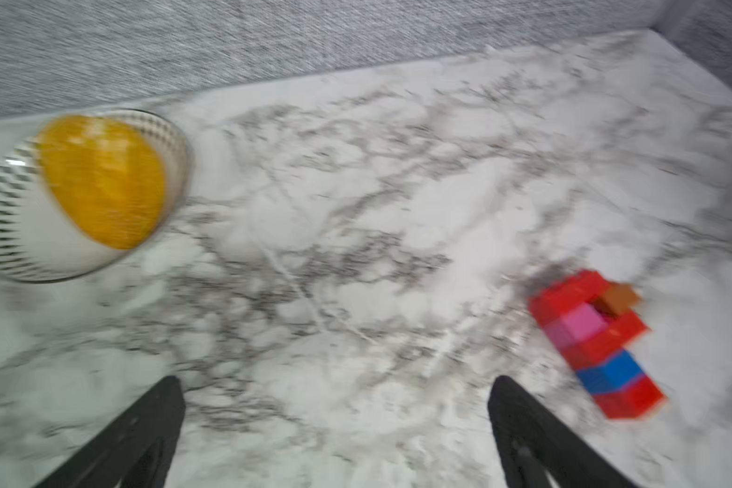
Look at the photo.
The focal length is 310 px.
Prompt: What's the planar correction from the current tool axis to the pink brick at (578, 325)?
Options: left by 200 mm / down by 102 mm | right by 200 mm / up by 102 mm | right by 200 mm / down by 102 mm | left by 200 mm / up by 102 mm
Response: right by 200 mm / down by 102 mm

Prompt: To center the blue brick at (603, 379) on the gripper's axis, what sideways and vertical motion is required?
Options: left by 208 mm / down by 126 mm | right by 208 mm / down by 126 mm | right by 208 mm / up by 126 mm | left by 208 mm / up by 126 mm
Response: right by 208 mm / down by 126 mm

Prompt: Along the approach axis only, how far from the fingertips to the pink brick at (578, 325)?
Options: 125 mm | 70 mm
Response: 125 mm

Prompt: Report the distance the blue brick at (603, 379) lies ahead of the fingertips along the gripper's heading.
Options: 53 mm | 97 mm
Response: 97 mm

